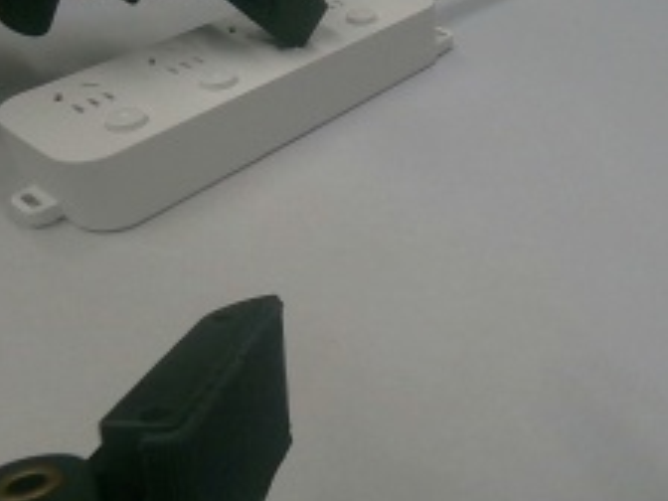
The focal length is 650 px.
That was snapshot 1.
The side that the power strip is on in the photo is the left.
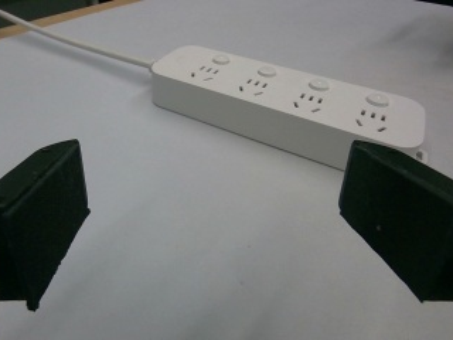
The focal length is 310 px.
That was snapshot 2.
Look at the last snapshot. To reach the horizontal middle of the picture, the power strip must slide left.
